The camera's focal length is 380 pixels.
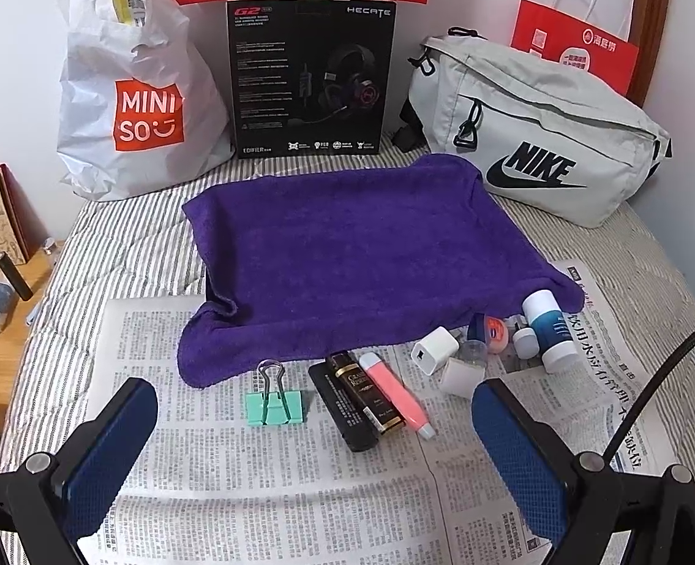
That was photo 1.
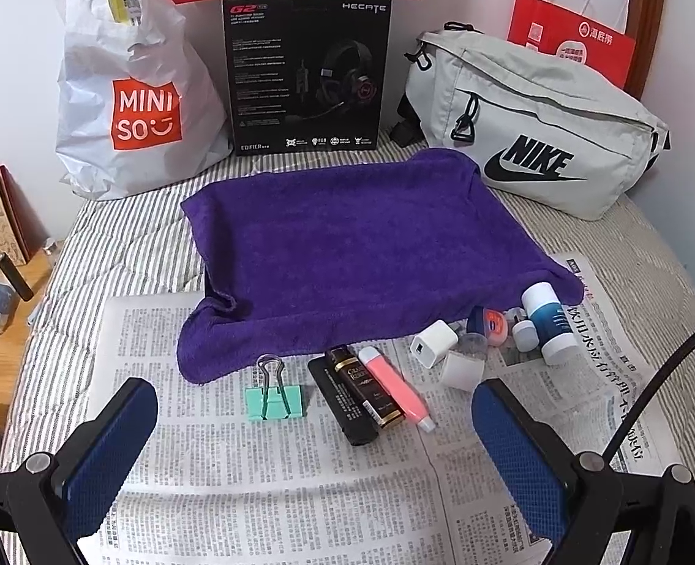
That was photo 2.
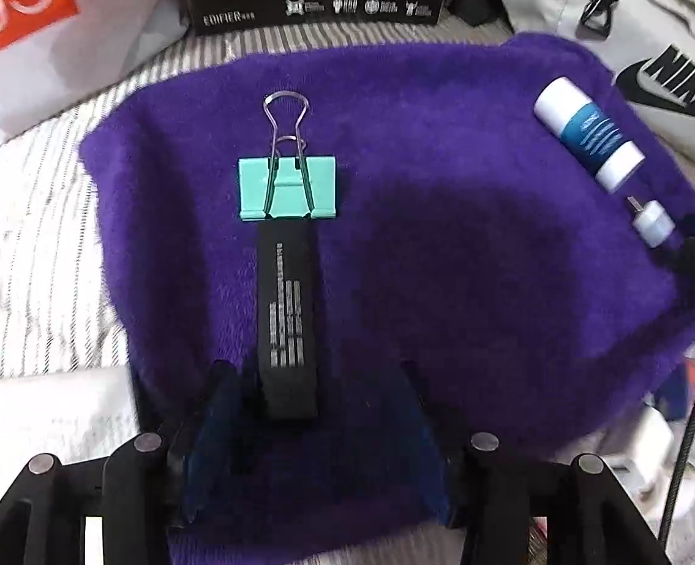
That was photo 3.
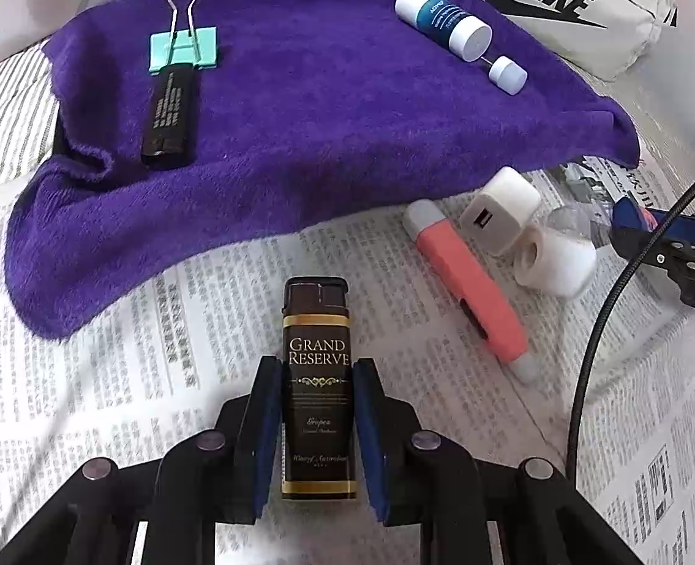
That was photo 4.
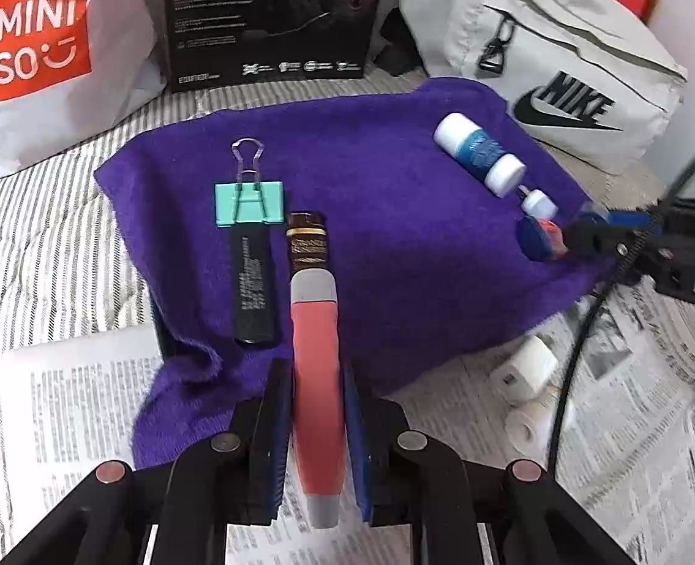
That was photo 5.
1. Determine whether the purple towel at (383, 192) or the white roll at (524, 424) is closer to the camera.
the white roll
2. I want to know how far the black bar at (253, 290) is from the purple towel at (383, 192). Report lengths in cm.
around 12.8 centimetres
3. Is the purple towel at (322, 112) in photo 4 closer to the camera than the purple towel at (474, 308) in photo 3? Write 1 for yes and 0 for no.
0
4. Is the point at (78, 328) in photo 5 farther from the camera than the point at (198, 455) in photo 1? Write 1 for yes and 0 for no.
0
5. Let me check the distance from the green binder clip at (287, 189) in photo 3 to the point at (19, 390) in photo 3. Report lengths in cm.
around 15.5 centimetres
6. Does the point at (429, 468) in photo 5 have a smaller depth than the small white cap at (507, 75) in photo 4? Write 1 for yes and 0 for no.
1
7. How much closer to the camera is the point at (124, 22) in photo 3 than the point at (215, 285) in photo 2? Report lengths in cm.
14.8 centimetres
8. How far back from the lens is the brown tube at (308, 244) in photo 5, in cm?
around 22.0 centimetres
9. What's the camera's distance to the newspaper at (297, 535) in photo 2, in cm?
around 20.6 centimetres
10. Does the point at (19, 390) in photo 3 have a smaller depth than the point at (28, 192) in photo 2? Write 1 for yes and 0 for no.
1
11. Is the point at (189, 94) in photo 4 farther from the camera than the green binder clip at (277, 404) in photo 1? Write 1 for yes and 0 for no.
0
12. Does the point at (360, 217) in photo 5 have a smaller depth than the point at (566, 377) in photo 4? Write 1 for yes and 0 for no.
0
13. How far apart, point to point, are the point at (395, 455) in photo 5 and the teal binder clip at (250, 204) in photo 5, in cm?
around 18.7 centimetres
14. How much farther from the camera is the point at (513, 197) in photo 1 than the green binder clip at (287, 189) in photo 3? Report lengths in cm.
32.9 centimetres
